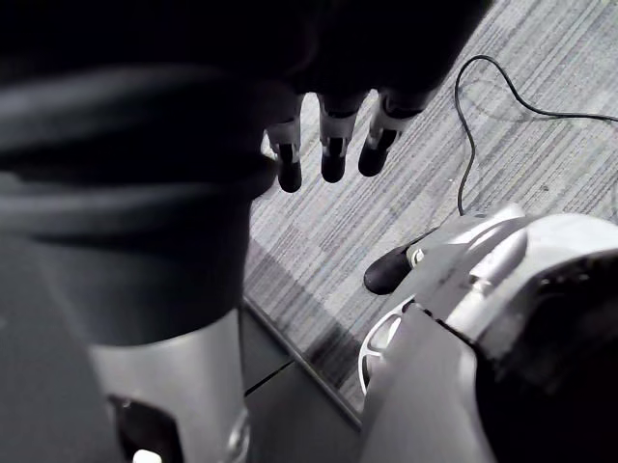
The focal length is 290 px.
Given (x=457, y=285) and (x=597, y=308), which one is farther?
(x=457, y=285)

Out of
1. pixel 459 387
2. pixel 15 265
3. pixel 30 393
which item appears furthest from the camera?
pixel 15 265

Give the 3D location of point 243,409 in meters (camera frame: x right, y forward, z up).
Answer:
(-0.016, 0.081, -0.047)

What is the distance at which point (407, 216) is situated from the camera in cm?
59.7

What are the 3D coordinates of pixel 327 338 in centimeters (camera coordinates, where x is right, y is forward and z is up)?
(5.4, 62.2, -20.7)

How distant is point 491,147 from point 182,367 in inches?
26.19

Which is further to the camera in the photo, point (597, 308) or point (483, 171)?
point (483, 171)

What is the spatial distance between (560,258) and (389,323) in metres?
0.101

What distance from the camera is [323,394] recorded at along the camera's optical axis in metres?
0.433

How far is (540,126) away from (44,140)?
717mm

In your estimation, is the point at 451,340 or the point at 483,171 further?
the point at 483,171

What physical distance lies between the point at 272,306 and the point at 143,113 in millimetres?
650

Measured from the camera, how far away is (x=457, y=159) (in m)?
0.578

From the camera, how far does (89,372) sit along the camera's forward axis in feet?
0.652

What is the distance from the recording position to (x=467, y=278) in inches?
7.47

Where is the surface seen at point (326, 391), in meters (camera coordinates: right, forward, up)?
(0.038, 0.450, -0.232)

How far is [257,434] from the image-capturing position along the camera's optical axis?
26.2cm

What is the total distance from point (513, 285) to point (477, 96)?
0.602 m

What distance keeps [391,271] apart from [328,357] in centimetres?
23.3

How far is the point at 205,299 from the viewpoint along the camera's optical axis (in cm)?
6.2

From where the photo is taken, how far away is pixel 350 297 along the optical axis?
0.616m

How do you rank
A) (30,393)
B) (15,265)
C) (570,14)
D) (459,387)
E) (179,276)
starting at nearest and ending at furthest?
(179,276)
(459,387)
(30,393)
(15,265)
(570,14)

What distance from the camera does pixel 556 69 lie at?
0.539 meters
